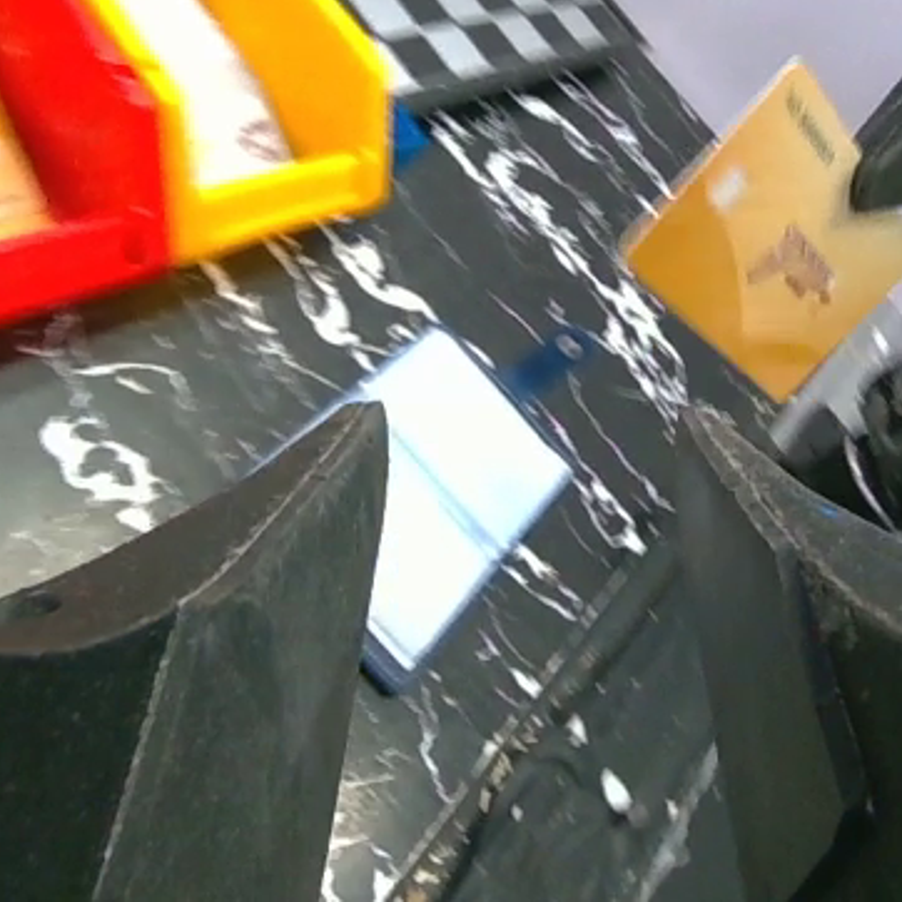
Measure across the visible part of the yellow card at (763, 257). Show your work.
Actual size ~ 5.3 cm
Edges: (695, 329), (859, 158)
Apparent size = sqrt((859 - 695)**2 + (329 - 158)**2) = 237 px
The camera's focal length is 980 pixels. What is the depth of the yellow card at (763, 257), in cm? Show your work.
Depth = focal length * actual size / apparent size = 980 * 5.3 / 237 = 21.9 cm
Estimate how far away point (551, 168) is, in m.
0.63
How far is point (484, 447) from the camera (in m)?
0.45
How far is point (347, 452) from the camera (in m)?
0.12
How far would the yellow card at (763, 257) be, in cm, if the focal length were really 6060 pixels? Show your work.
Depth = focal length * actual size / apparent size = 6060 * 5.3 / 237 = 135.5 cm
